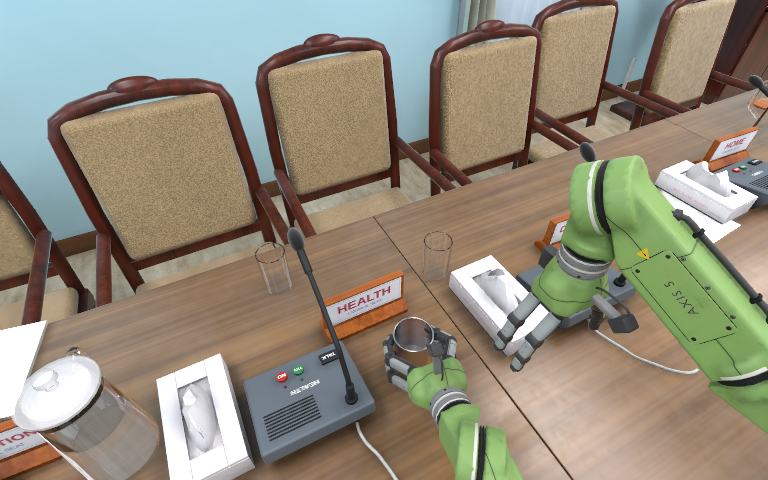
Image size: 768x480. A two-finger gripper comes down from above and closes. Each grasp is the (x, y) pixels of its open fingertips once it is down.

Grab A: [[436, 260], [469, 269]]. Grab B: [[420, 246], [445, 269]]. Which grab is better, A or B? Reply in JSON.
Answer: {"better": "B", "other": "finger_hits_object"}

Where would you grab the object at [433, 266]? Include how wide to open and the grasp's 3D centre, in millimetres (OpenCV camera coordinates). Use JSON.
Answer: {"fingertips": [[415, 253], [456, 262]], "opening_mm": 90, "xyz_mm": [113, 39, 898]}

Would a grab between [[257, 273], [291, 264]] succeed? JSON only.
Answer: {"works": true}

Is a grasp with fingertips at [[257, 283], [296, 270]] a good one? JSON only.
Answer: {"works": false, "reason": "slips"}

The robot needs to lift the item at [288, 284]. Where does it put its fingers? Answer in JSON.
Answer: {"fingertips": [[255, 276], [294, 264]]}

